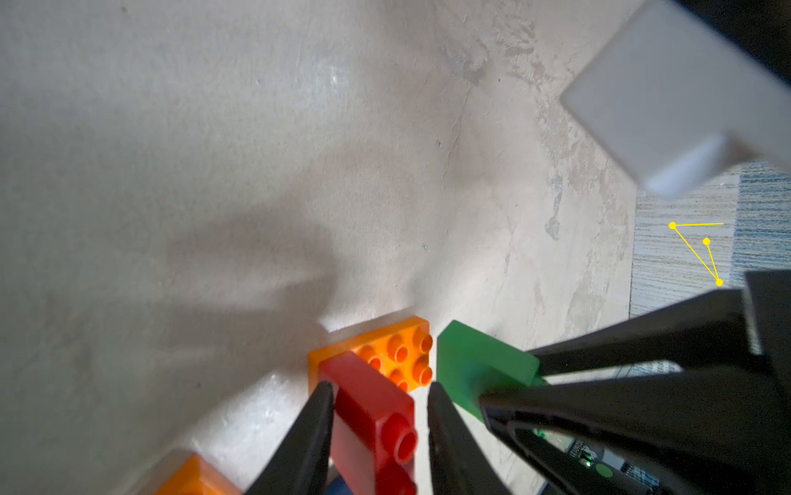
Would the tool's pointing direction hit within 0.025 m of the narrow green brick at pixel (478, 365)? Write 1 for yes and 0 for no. 0
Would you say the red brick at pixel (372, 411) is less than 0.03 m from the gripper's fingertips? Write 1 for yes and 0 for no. 1
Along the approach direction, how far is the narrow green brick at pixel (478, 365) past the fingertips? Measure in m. 0.018 m
